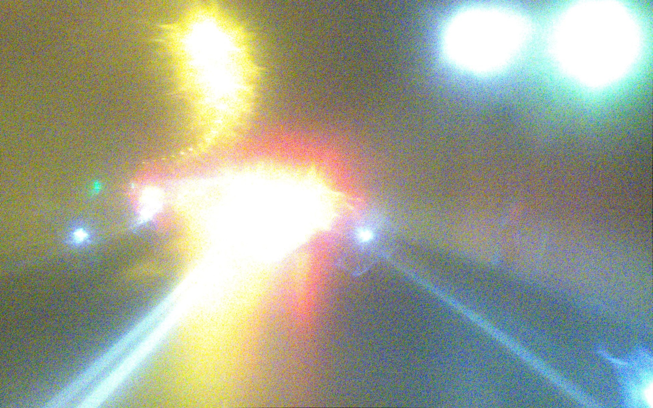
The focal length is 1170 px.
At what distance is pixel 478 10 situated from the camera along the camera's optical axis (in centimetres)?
1992

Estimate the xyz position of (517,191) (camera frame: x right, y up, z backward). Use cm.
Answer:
(332, 13, -2003)

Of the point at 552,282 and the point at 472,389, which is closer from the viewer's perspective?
the point at 472,389

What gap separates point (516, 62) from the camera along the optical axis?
64.1ft

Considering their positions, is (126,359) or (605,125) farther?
(605,125)

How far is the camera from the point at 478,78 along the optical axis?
2006 cm

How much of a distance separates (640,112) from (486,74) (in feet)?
23.0

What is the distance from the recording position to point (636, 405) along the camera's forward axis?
7852mm

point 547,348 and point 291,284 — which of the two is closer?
point 547,348

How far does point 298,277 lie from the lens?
96.5 feet

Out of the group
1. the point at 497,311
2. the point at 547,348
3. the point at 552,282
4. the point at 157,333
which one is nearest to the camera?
the point at 547,348

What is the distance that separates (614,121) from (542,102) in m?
3.94

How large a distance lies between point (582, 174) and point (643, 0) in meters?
3.29

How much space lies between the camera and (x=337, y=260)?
96.7 feet

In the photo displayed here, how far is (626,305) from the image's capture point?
12400mm

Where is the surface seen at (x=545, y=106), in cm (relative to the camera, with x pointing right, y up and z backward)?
(338, 142, -1782)

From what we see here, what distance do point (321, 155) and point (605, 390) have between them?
21401 millimetres

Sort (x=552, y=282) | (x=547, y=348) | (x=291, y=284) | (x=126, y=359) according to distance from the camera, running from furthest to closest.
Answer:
(x=291, y=284), (x=552, y=282), (x=547, y=348), (x=126, y=359)

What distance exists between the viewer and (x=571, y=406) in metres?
8.62

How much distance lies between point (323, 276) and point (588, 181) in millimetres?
15299

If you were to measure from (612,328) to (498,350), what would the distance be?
48.2 inches

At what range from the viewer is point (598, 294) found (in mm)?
13768

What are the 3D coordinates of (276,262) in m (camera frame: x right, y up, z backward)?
(-1.21, -1.57, -29.41)
